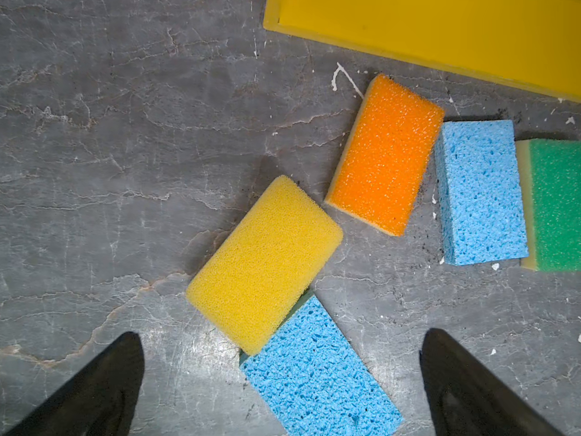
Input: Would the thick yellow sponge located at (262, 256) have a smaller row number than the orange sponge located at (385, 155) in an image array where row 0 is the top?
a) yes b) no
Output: b
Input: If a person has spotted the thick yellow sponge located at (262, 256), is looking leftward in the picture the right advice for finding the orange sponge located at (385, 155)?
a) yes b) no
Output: b
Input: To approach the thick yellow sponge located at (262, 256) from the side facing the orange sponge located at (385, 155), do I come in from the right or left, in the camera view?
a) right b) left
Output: a
